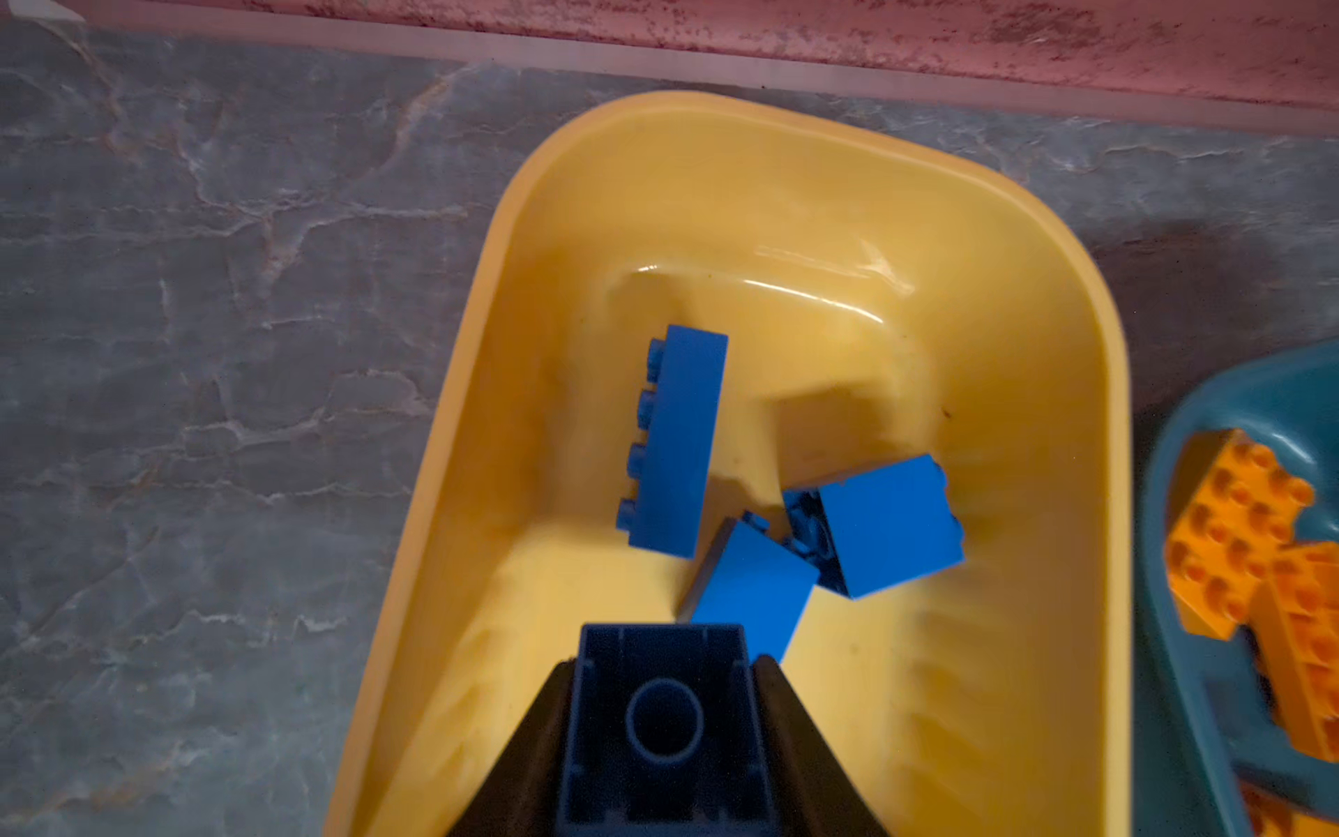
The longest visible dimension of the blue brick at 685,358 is 6.2 centimeters.
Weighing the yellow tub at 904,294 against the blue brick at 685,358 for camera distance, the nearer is the blue brick.
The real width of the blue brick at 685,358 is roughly 1.9 centimeters.
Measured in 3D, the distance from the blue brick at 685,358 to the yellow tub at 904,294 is 8.6 centimeters.
